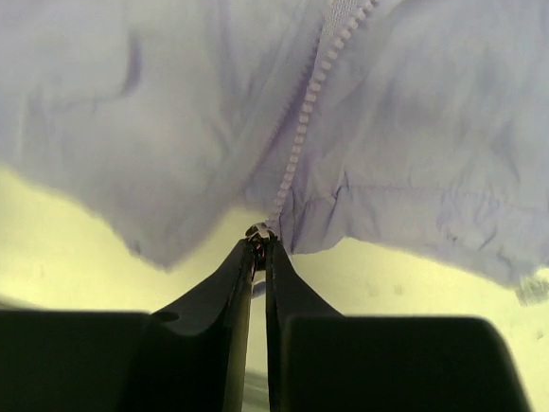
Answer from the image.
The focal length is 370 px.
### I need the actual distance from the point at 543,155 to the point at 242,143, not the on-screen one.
It comes to 0.146m.

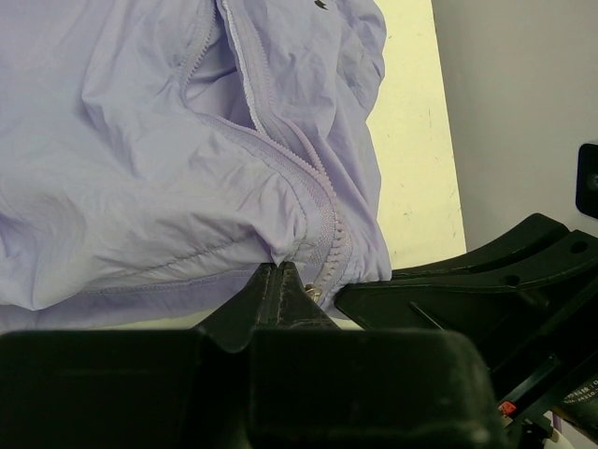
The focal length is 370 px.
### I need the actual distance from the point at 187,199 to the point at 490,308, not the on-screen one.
It comes to 0.149m.

